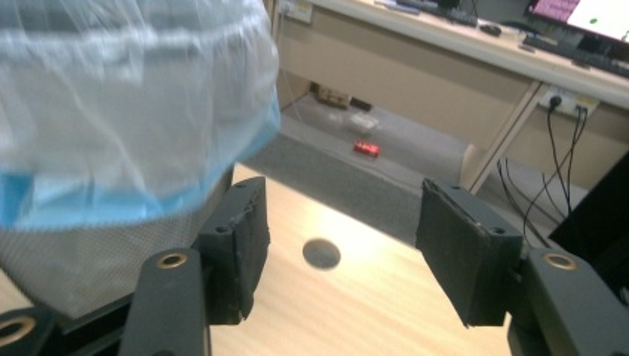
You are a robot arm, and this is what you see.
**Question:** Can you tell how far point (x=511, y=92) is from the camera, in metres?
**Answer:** 1.248

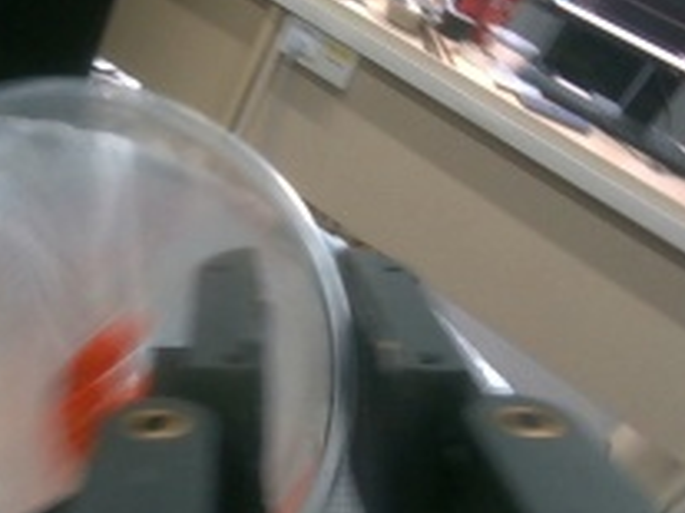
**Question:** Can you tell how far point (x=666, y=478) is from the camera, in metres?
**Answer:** 1.481

